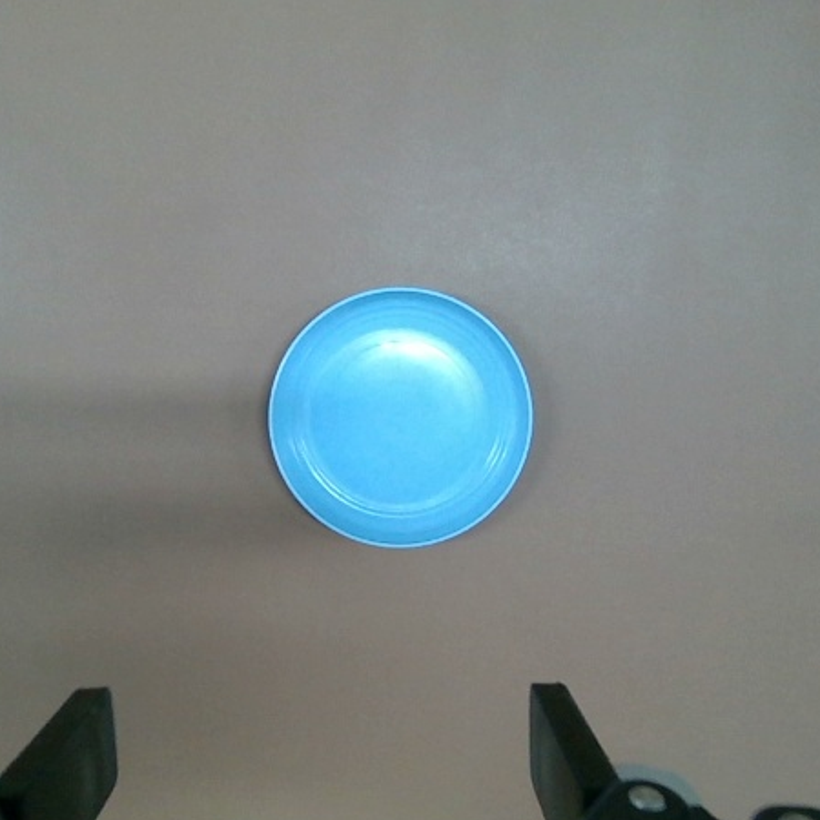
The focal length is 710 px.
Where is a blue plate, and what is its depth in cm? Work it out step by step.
Pixel: (403, 416)
Endpoints: (268, 418), (533, 418)
Apparent size = 533 − 268 = 265 px
Real size ≈ 19.8 cm
Depth = focal length × real size / apparent size = 710 × 19.8 / 265 = 53.0 cm
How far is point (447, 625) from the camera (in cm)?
57.9
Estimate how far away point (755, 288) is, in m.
0.523
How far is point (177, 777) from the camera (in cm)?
61.2
